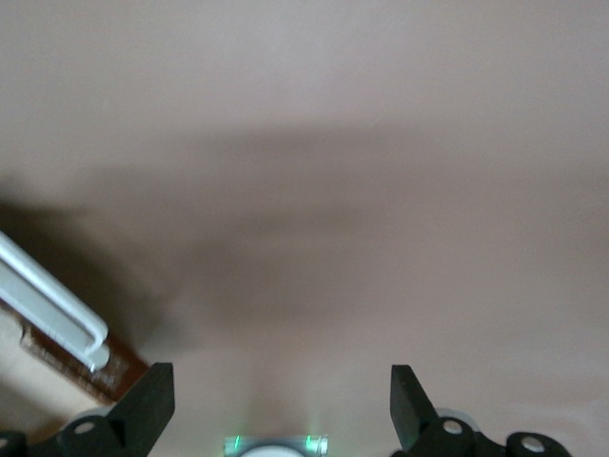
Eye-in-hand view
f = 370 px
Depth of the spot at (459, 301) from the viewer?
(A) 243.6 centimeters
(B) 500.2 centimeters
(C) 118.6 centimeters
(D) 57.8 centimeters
D

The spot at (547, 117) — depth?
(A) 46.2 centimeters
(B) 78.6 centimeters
A

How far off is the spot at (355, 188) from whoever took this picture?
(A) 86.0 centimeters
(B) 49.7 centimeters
B

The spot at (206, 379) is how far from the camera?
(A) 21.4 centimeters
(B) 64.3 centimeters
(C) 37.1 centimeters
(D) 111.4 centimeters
B

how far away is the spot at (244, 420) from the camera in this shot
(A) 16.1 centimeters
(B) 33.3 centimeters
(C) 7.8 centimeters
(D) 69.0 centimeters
D

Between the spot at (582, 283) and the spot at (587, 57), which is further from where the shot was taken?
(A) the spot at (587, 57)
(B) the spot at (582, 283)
B

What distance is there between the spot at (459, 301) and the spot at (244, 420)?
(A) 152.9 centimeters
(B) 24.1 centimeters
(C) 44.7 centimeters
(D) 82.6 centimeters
C

